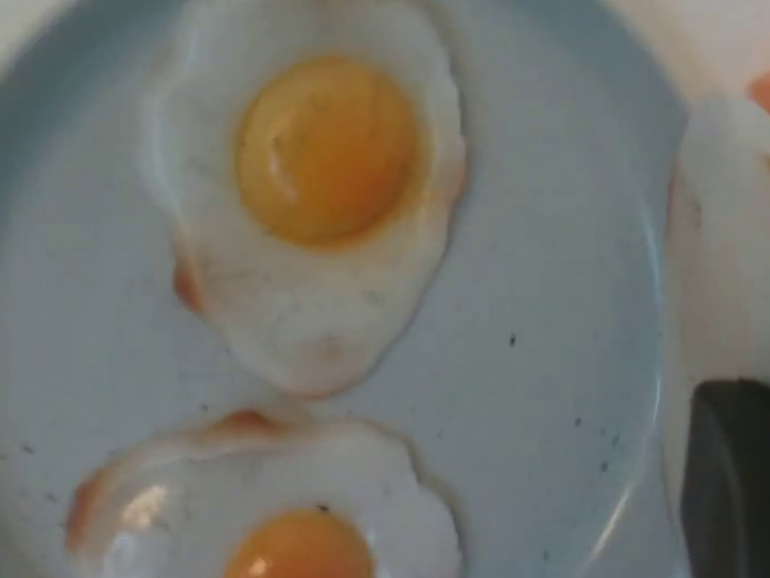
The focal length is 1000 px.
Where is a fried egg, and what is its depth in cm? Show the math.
Location: (303, 123)
Edge pixels: (145, 106), (447, 227)
Size in the image = √((447 − 145)² + (227 − 106)²) = 325 px
Physical size ≈ 8.2 cm
Distance from the camera = focal length × physical size ÷ size in the image = 1000 × 8.2 ÷ 325 = 25.2 cm
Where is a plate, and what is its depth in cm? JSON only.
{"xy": [52, 361], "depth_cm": 23.2}
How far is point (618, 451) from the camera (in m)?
0.292
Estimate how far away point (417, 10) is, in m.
0.244
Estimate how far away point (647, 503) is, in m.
0.294
